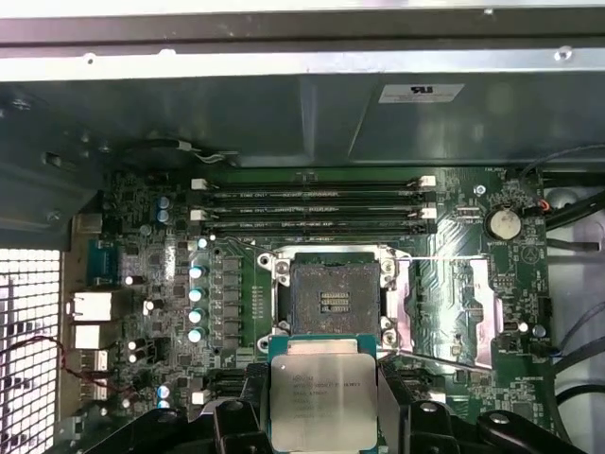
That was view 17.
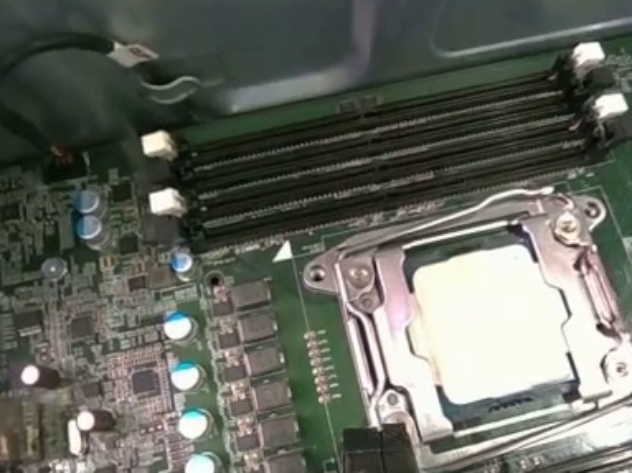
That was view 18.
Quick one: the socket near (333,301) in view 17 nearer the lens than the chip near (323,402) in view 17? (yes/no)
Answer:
No
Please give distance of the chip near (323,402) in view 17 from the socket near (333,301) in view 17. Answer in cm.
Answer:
Approx. 10.1 centimetres
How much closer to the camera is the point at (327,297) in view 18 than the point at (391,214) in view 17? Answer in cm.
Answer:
4.2 centimetres
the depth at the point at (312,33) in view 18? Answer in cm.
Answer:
Approx. 20.0 centimetres
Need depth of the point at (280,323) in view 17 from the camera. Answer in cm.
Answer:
Approx. 24.8 centimetres
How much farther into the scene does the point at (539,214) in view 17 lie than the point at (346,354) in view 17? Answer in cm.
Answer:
Approx. 9.5 centimetres
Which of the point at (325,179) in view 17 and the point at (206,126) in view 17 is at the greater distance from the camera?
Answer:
The point at (325,179) in view 17
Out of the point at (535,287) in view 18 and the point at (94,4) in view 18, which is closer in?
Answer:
The point at (94,4) in view 18
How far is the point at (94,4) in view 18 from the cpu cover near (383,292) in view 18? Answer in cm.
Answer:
Approx. 11.5 centimetres
